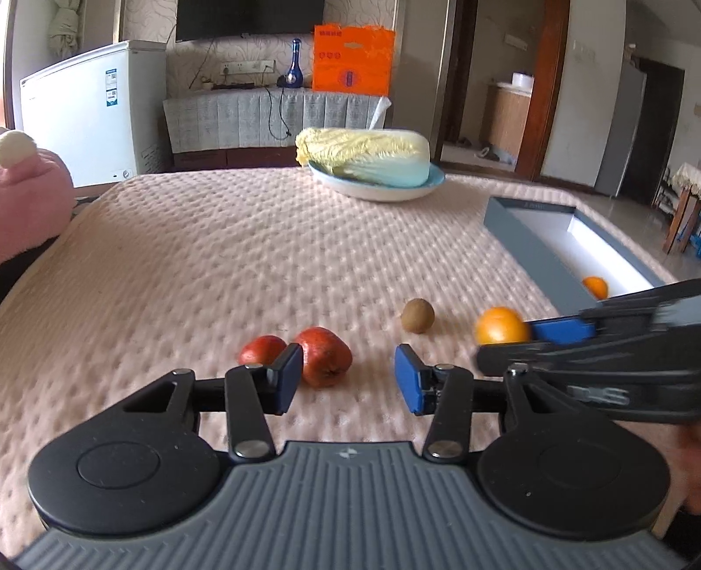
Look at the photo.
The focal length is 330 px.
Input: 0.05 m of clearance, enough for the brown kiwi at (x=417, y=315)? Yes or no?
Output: Yes.
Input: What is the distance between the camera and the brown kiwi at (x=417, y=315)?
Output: Somewhere near 0.229 m.
